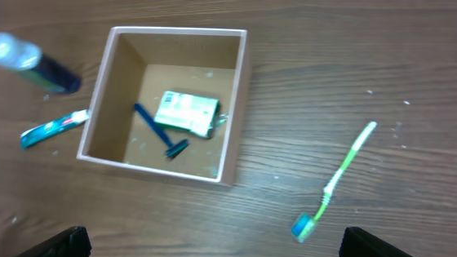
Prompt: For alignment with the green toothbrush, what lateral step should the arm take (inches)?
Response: right 4.7 inches

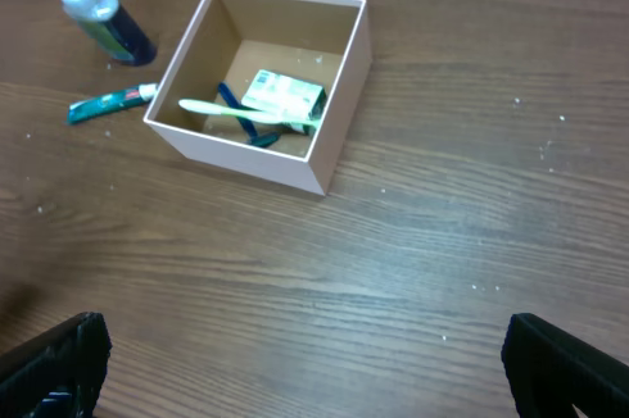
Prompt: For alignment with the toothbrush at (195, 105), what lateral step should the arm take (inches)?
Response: left 4.7 inches

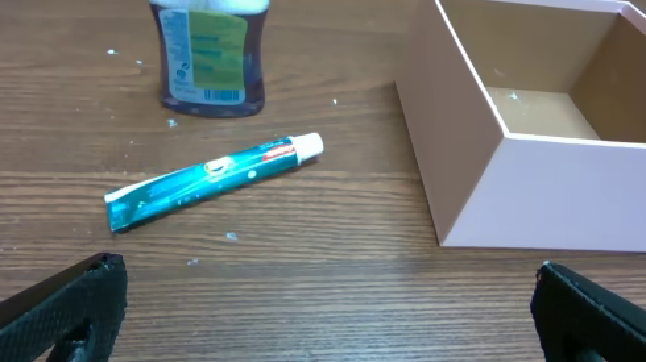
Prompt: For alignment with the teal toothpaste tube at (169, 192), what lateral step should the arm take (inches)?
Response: left 3.9 inches

